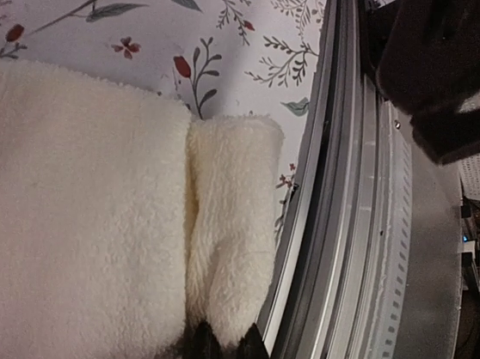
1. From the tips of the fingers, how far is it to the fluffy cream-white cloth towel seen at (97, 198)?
6.3 cm.
